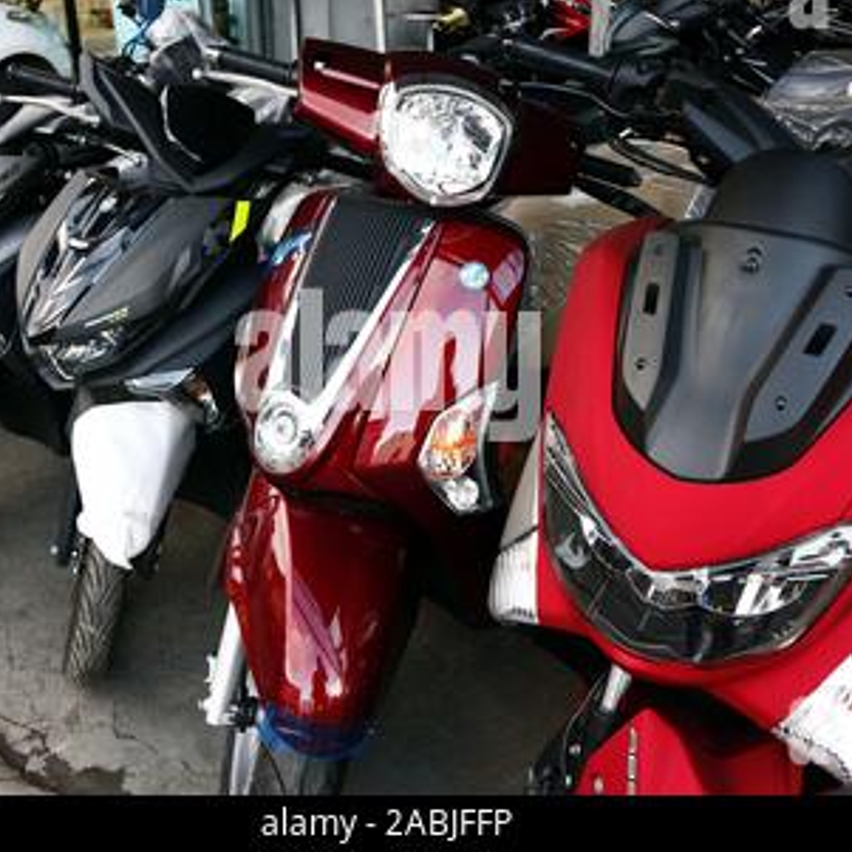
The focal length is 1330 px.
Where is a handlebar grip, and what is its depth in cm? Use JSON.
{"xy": [561, 63], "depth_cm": 166.2}
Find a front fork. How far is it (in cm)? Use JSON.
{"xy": [227, 680], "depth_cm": 166.5}
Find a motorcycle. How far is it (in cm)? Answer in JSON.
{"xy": [375, 403], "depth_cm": 155.3}
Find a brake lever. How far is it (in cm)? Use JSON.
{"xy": [46, 106], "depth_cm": 212.3}
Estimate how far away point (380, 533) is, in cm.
165.2
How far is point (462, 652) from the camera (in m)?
2.264
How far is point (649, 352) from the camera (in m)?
1.272
